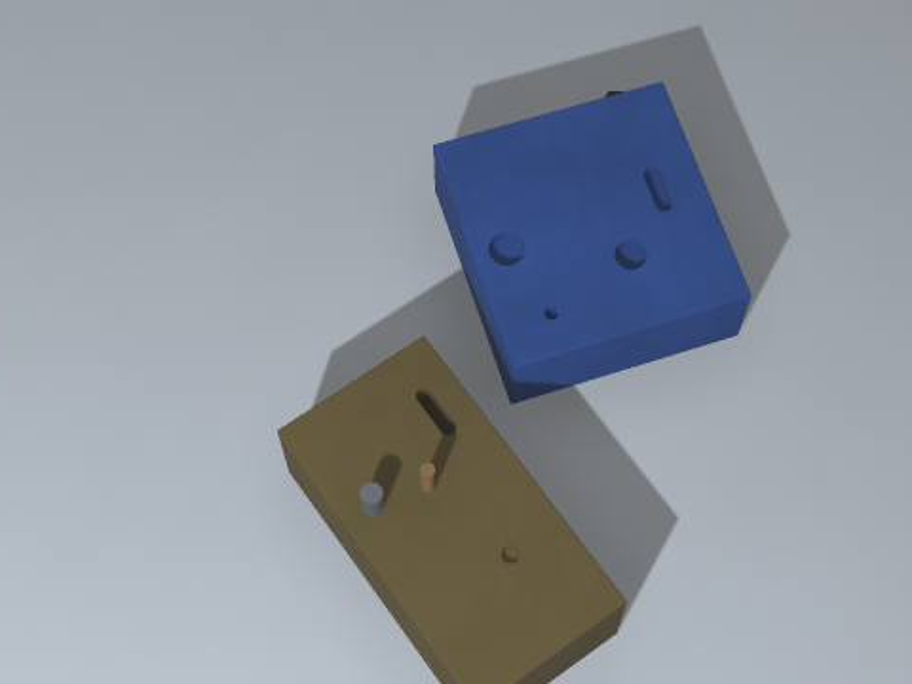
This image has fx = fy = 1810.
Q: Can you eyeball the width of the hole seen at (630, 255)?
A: 16 millimetres.
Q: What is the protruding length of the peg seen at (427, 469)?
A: 23 millimetres.
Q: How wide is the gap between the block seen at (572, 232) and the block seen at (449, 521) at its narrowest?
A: 28 millimetres.
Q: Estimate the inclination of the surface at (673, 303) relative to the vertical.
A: 90 degrees.
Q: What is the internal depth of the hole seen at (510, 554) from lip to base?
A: 4 millimetres.
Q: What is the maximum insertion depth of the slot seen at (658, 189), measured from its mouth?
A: 6 millimetres.
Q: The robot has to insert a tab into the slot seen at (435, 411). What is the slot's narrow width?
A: 8 millimetres.
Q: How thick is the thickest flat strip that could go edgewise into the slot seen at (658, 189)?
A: 9 millimetres.
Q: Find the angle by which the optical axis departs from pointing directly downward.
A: 23 degrees.
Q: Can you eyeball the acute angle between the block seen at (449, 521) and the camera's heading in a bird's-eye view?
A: 34 degrees.
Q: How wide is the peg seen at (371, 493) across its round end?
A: 10 millimetres.
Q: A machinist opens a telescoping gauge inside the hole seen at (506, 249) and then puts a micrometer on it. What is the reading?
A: 18 millimetres.
